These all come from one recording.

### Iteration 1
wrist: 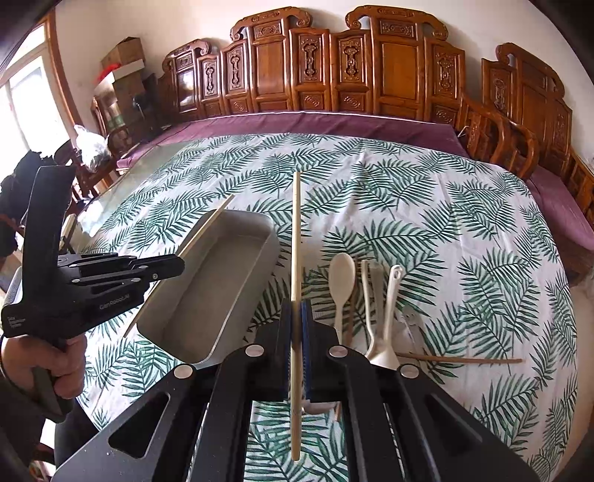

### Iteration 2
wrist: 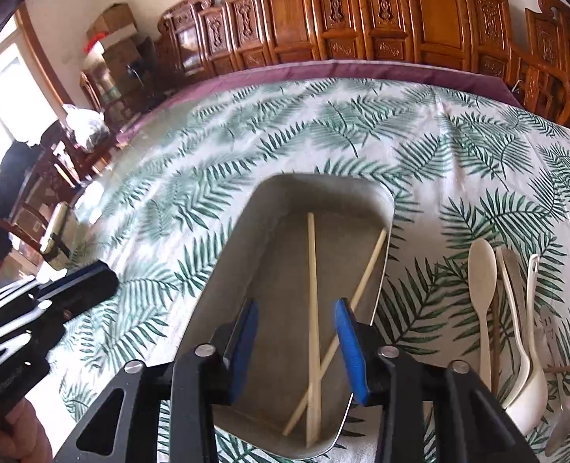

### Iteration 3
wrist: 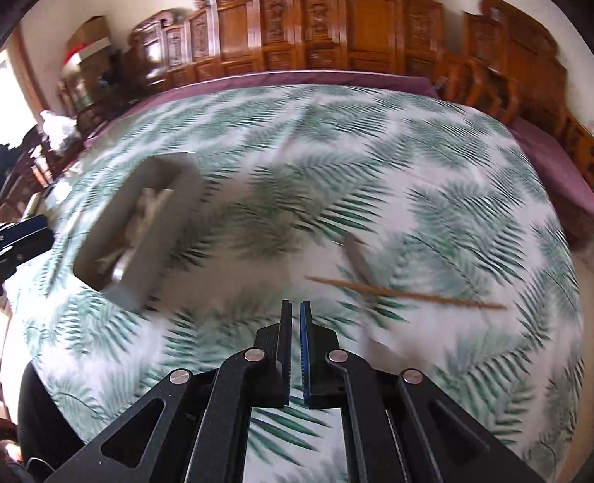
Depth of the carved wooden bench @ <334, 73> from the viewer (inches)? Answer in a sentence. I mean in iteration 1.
The estimated depth of the carved wooden bench @ <334, 73> from the camera is 35.4 in.
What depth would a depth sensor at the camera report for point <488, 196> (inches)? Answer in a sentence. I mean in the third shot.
Point <488, 196> is at a depth of 9.9 in.
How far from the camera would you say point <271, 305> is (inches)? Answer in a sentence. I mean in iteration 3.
From the look of it, point <271, 305> is 8.1 in from the camera.
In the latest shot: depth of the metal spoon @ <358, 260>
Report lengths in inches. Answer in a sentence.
The depth at the metal spoon @ <358, 260> is 8.7 in.
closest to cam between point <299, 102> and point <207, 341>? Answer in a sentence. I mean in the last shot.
Comparing how far point <299, 102> and point <207, 341> are from the camera, the nearer is point <207, 341>.
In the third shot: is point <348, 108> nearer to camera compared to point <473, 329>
No
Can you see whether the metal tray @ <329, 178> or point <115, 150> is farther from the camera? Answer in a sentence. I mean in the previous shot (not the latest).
In terms of distance to the camera, between the metal tray @ <329, 178> and point <115, 150> the larger belongs to point <115, 150>.
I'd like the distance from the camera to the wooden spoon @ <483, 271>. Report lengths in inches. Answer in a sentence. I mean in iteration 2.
The z-distance from the camera to the wooden spoon @ <483, 271> is 6.0 in.
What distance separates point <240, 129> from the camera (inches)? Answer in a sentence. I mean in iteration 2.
The camera sees point <240, 129> at a depth of 16.3 in.
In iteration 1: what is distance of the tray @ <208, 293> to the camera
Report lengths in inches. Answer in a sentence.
From where the picture was taken, the tray @ <208, 293> is about 11.5 in away.
